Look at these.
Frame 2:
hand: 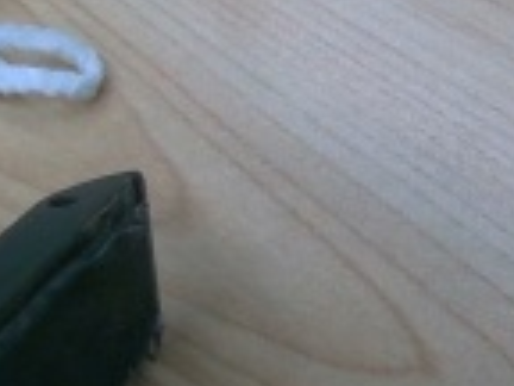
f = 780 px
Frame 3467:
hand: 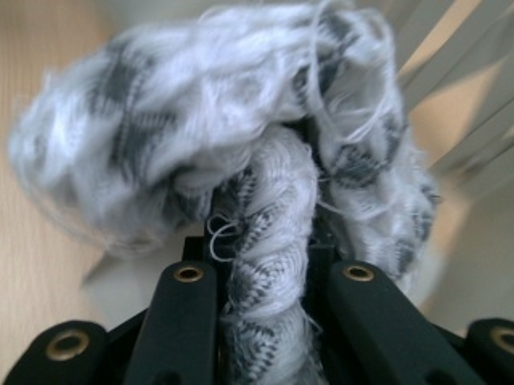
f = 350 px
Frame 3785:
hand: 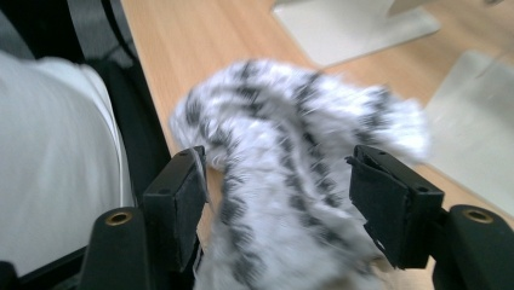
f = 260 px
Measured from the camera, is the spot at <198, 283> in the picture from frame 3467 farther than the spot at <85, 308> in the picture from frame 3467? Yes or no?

no

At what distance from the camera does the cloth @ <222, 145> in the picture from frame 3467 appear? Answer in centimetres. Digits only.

6.8

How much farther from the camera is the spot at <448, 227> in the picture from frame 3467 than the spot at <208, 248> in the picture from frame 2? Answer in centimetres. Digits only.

7.2

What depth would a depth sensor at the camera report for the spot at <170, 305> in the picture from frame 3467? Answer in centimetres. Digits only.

6.2

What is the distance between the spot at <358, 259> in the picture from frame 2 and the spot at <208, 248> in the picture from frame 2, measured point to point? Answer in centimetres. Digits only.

2.0

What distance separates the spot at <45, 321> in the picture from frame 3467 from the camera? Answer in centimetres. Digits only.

10.7

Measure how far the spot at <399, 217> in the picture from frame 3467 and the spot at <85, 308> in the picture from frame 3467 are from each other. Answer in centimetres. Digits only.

10.1

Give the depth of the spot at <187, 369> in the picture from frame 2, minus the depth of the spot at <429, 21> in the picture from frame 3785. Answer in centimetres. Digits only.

-14.0

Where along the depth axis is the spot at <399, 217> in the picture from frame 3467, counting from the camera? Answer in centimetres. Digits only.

8.6

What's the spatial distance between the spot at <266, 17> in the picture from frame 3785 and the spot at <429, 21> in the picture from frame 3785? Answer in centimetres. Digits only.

15.1

